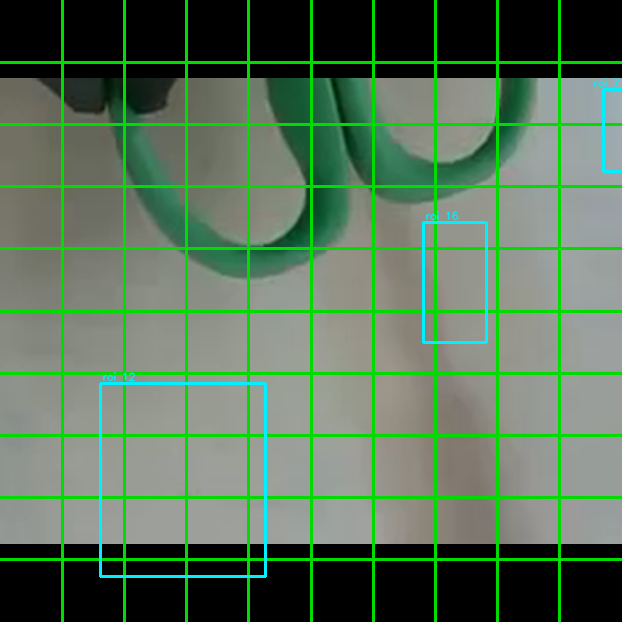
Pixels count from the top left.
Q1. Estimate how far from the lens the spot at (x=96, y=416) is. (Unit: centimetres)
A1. 12.7

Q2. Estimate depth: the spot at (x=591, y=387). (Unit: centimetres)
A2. 15.9

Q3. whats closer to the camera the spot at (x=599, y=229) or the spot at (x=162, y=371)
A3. spot at (x=162, y=371)

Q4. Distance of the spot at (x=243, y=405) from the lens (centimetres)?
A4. 13.5

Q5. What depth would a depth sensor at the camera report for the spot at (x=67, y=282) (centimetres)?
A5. 12.4

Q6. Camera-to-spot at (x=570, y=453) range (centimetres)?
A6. 15.8

